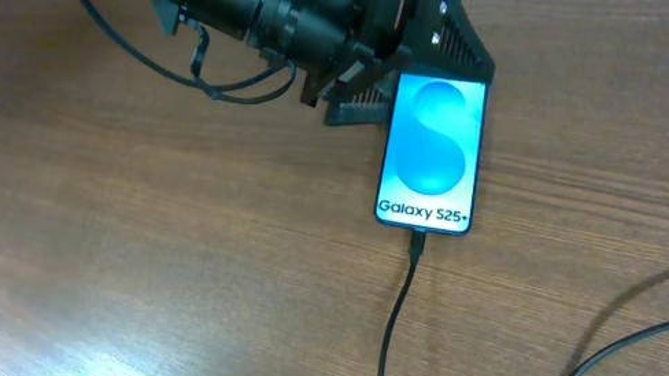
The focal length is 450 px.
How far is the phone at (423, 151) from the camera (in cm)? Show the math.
Physical span ≈ 7.5 cm
Opposite edges: (386, 147), (479, 159)
Span in the image = √((479 − 386)² + (159 − 147)²) = 94 px
Distance = focal length × physical span / span in the image = 450 × 7.5 / 94 = 35.9 cm
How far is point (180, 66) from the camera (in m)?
0.525
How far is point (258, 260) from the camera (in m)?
0.402
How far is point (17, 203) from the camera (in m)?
0.540
